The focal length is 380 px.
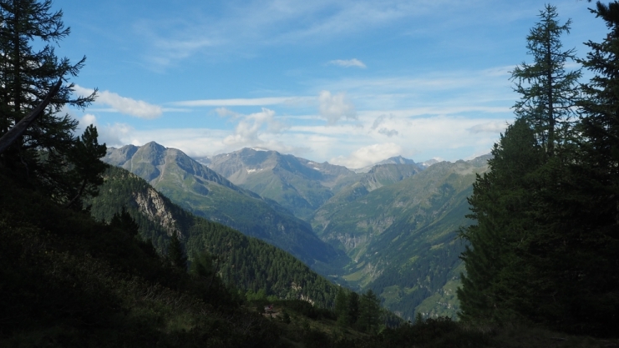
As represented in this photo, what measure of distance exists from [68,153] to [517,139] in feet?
110

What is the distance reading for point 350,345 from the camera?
17.7 metres

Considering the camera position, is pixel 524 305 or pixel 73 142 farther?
pixel 73 142

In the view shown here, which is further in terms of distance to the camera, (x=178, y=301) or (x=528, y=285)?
(x=528, y=285)

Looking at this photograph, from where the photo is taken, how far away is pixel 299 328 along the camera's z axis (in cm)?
3228

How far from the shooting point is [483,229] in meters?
34.2

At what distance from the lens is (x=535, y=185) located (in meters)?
23.4

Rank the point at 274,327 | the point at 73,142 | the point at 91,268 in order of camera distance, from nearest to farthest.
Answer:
the point at 91,268 → the point at 274,327 → the point at 73,142

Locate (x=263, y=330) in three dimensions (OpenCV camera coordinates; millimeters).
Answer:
(-1744, 5909, 14421)

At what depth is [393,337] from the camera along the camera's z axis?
14.8 metres

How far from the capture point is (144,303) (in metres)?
13.2

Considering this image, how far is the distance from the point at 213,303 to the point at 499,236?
23166 mm

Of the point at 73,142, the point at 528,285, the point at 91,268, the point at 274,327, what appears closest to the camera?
the point at 91,268

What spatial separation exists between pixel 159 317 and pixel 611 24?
16564 millimetres

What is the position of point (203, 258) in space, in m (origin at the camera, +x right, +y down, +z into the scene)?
(-18.68, 14.84, 66.80)

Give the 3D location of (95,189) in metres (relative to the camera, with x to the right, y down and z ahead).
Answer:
(-15.59, 1.16, 27.52)

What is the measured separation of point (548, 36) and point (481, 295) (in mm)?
21571

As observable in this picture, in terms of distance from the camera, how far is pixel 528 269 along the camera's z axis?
20.7 metres

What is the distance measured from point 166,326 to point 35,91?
18.7 m

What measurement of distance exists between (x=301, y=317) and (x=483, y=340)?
3336 centimetres

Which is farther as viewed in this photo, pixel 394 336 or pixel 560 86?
pixel 560 86

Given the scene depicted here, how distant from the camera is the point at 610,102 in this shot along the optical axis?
17.2 metres

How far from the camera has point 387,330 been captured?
52.6 feet
